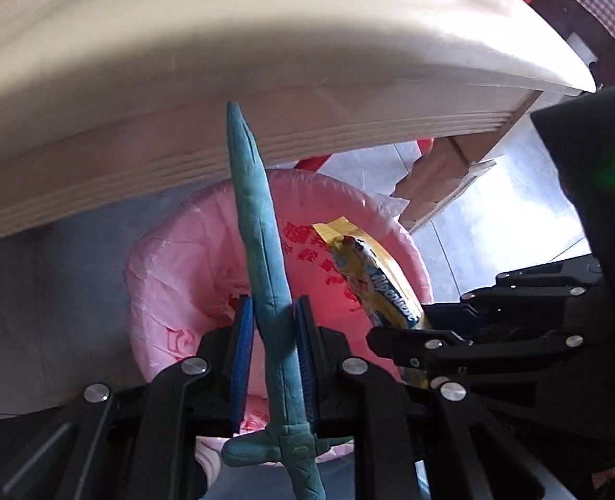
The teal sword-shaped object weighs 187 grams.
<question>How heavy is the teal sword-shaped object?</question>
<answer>187 grams</answer>
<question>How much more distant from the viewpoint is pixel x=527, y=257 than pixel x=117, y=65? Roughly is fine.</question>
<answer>around 0.61m</answer>
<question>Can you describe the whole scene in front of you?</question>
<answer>My black gripper is holding a teal sword-shaped object above a round bin with a pink liner. Another black gripper on the right is holding a yellow wrapper over the same bin. A pale wooden table edge runs across the top, and the floor below is grey tile.</answer>
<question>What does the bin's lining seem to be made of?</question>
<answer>It looks like thin pink plastic, like a bag.</answer>
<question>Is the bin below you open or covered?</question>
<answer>Open at the top</answer>
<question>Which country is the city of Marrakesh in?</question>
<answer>Marrakesh is in Morocco.</answer>
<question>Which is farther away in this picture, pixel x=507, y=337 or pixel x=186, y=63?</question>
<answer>pixel x=507, y=337</answer>
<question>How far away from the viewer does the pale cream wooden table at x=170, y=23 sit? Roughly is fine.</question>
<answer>around 0.08m</answer>
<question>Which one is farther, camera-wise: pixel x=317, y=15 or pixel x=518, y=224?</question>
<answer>pixel x=518, y=224</answer>
